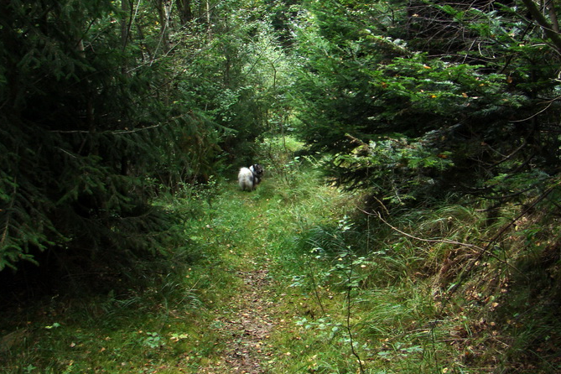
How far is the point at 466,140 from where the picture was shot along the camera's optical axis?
4044 mm

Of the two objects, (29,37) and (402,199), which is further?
(402,199)

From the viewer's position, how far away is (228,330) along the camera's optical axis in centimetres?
543

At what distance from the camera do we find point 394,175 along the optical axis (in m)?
5.70

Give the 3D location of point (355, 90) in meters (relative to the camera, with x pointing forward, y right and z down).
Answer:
(6.99, 1.19, -1.54)

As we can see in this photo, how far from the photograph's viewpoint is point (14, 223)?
4.00m

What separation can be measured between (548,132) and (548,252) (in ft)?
4.33

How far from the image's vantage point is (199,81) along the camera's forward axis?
11002 millimetres

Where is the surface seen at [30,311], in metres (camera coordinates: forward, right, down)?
(4.79, -2.53, 1.26)

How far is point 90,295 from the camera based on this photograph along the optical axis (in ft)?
17.2

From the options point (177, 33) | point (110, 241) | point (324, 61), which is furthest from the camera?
point (177, 33)

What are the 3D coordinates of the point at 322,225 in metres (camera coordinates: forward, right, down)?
(8.26, 0.78, 0.71)

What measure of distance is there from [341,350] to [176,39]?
8.80 meters

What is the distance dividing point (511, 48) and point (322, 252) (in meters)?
4.13

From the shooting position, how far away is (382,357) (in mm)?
4194

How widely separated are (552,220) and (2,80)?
5.11 metres

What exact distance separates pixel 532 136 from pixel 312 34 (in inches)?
248

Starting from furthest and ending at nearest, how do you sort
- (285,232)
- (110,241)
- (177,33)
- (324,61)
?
1. (177,33)
2. (285,232)
3. (324,61)
4. (110,241)

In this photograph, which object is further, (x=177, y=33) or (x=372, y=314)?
(x=177, y=33)

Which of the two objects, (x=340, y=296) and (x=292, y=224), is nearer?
(x=340, y=296)

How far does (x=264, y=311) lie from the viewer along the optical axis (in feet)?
19.7

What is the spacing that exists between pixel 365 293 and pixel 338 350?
1.18 meters

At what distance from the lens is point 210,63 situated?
10927 millimetres
